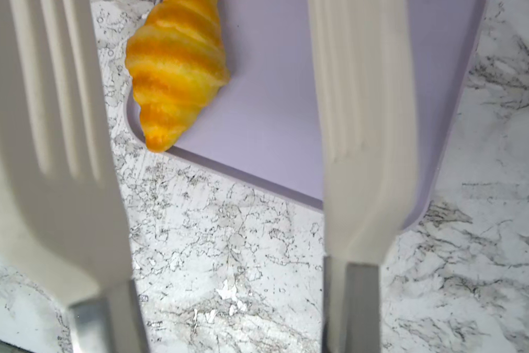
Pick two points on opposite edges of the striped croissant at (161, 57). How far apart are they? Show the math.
Actual size ≈ 7.7 cm
Edge pixels: (125, 62), (224, 50)
Size in the image = √((224 − 125)² + (62 − 50)²) = 100 px
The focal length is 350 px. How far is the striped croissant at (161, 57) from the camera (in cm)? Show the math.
Depth = focal length × actual size / size in the image = 350 × 7.7 / 100 = 26.9 cm
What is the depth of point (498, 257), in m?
0.295
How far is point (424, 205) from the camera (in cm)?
28.5
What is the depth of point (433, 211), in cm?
29.9
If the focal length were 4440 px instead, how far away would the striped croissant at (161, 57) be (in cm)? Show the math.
Depth = focal length × actual size / size in the image = 4440 × 7.7 / 100 = 341.9 cm
